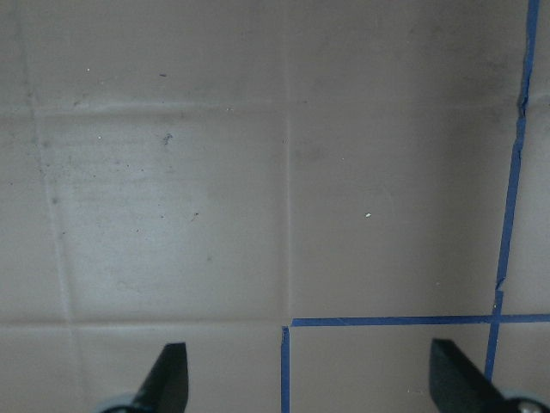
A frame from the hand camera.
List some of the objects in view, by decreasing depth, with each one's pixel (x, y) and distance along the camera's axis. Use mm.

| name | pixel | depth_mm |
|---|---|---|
| blue tape | [285, 332] | 446 |
| blue tape | [494, 328] | 444 |
| blue tape | [528, 317] | 441 |
| blue tape | [511, 197] | 410 |

